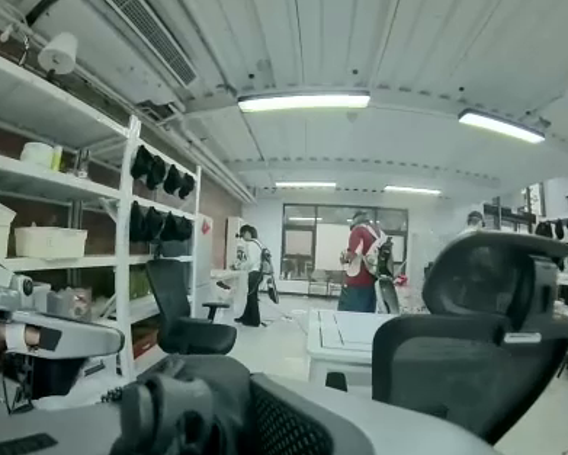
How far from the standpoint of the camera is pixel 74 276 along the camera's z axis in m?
1.252

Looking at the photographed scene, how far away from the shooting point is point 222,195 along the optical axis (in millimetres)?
4884

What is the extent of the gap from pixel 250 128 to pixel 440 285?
336.5 centimetres

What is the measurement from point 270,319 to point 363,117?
340.5 cm

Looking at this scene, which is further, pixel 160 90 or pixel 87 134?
pixel 160 90

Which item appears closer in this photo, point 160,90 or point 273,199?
point 160,90

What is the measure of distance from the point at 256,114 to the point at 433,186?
402.5 cm

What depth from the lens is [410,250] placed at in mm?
5438

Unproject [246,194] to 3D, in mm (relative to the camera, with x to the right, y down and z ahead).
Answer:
(-842, -769, 4967)

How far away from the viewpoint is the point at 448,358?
0.331 meters

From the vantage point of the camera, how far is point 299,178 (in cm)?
488.1

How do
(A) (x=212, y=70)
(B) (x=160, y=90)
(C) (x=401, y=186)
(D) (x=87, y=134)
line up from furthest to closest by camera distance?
(C) (x=401, y=186)
(A) (x=212, y=70)
(B) (x=160, y=90)
(D) (x=87, y=134)

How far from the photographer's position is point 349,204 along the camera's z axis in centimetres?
530.2

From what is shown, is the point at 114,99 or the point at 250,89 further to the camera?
the point at 250,89

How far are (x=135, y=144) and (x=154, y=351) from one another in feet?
5.642

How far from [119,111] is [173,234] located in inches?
59.29

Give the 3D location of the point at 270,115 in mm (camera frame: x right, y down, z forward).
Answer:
(-150, -1527, 2916)

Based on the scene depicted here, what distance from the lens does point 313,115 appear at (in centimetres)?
290.9

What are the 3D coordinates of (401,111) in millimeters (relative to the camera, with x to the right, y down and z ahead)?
(1498, -1498, 2596)

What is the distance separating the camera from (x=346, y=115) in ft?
9.345

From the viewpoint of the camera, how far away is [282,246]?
5.270 metres

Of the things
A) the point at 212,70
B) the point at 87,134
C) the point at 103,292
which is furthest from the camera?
the point at 212,70

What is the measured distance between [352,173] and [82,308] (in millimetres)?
4597
